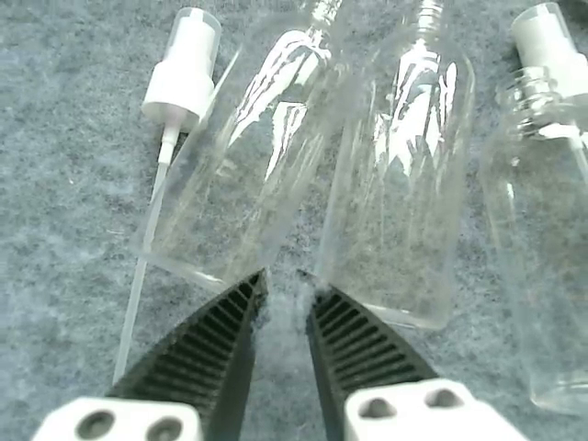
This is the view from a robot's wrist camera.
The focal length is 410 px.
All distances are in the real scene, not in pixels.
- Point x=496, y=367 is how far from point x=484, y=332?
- 0.5 inches.
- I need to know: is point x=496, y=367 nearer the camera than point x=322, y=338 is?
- No.
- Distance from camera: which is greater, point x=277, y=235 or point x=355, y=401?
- Point x=277, y=235.
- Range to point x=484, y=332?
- 5.8 inches.
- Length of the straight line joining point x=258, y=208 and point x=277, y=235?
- 0.5 inches.
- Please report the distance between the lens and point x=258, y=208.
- 6.0 inches.
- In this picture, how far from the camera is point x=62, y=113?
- 6.3 inches.
